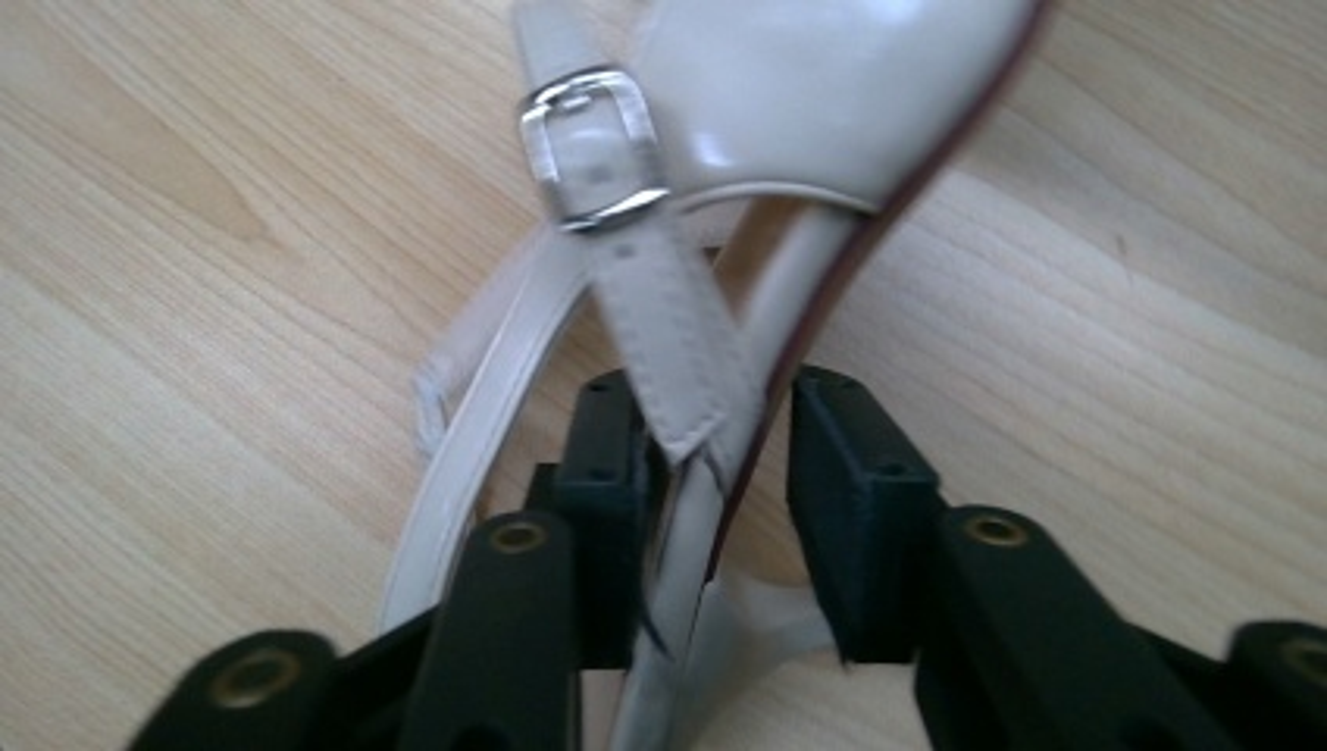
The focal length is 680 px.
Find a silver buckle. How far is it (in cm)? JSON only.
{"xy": [564, 98], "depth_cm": 7.9}
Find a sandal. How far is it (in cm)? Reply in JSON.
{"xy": [818, 98], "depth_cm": 8.4}
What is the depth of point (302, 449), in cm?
14.7
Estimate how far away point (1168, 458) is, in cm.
13.9
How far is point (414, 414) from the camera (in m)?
0.147
